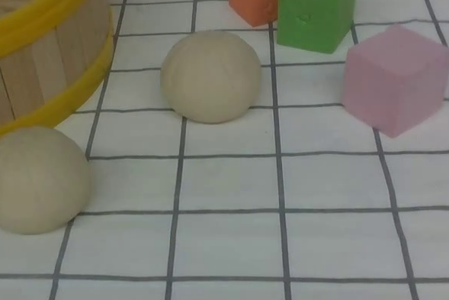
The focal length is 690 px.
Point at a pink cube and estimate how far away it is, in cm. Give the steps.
Pixel: (398, 64)
Endpoints: (346, 58), (442, 103)
Size in pixels = √((442 − 346)² + (103 − 58)²) = 106 px
Actual size ≈ 5.1 cm
Depth = focal length × actual size / size in pixels = 690 × 5.1 / 106 = 33.2 cm
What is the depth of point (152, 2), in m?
0.464
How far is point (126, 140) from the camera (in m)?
0.361
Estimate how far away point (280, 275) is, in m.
0.277
